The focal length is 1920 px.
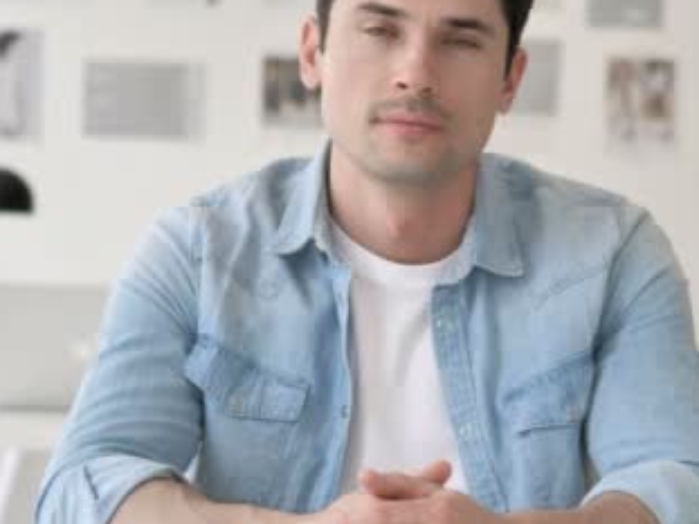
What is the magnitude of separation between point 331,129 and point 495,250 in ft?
0.66

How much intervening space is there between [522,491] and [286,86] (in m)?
3.05

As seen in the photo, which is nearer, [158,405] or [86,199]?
[158,405]

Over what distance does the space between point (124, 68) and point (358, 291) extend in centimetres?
299

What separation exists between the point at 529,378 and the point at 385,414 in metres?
0.15

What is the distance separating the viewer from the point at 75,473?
1.68 metres

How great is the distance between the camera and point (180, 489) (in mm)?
1624

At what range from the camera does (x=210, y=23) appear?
4808mm

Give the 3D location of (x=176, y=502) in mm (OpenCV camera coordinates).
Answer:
(-143, 199, 1594)

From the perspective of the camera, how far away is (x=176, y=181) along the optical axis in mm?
4798

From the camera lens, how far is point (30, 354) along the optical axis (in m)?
3.68

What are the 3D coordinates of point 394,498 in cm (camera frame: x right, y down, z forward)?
(3, 18, 148)

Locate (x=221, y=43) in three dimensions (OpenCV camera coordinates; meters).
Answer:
(-0.32, -0.54, 4.80)

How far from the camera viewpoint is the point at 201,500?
1604 millimetres

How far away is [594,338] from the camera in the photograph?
1854 mm

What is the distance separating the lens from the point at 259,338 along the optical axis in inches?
72.3

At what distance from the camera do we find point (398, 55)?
5.89 feet

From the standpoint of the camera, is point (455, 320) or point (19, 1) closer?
point (455, 320)

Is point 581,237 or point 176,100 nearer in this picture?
point 581,237

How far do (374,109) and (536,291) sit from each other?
0.81ft

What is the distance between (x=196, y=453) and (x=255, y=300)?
0.16 meters
